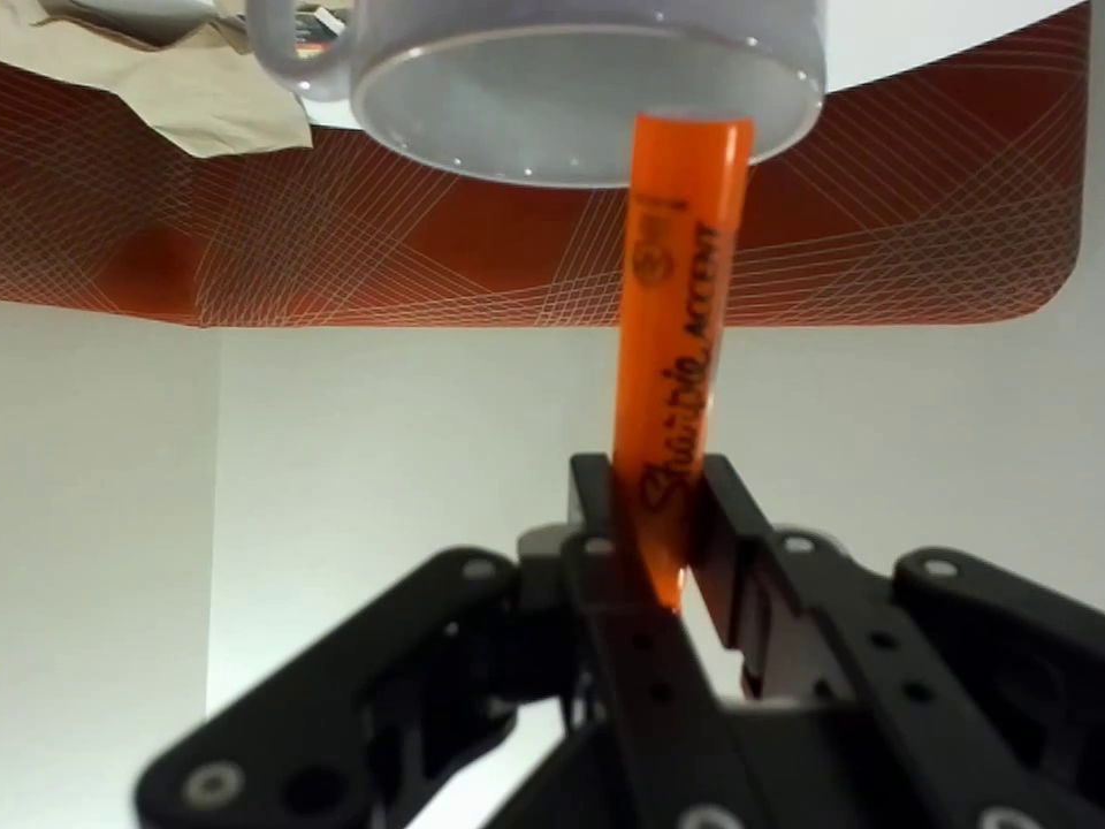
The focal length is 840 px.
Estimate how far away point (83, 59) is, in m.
0.445
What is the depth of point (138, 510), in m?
1.610
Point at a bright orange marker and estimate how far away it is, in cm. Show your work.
Location: (688, 165)
Opposite edges: (619, 350), (715, 365)
Size in the image = sqrt((715 - 619)^2 + (365 - 350)^2) = 97 px
True size: about 1.6 cm
Distance = focal length * true size / size in the image = 840 * 1.6 / 97 = 13.9 cm
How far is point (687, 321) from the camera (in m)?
0.141
